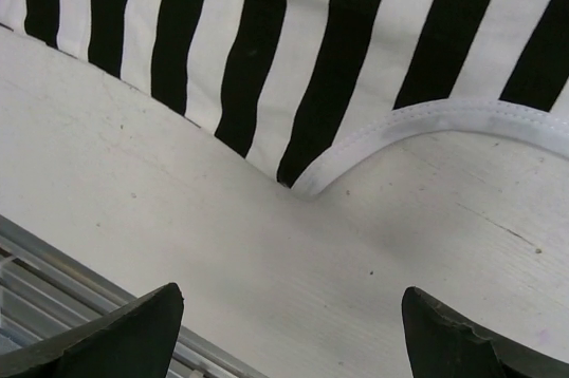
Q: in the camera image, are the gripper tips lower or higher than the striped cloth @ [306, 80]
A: lower
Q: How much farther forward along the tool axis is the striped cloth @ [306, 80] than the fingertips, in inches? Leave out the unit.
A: 4
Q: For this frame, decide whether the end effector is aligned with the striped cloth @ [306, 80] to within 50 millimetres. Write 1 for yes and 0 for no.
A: 1
